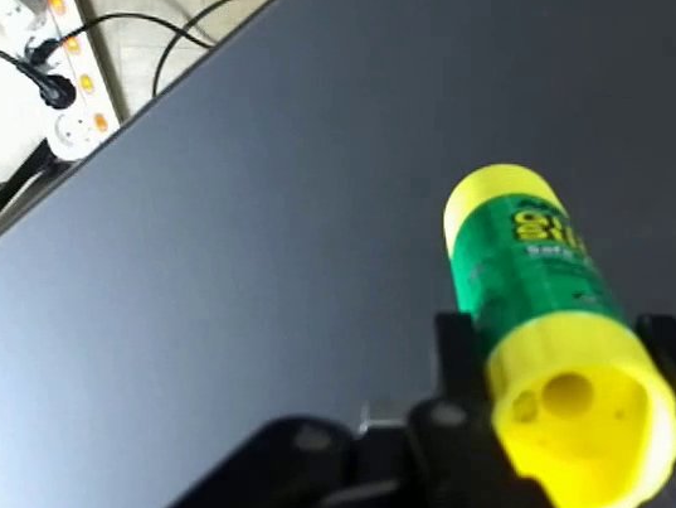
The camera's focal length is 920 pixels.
Query: Please compare pixel 95,124 and pixel 247,323 and say which is nearer to the camera.
Result: pixel 247,323
Query: What's the z-distance of pixel 434,190 from the camera (millimetres)? Digits only.
Result: 330
Query: I want to know how far pixel 344,317 is from the camera. (Unit: millimetres) Digits only.
Result: 343
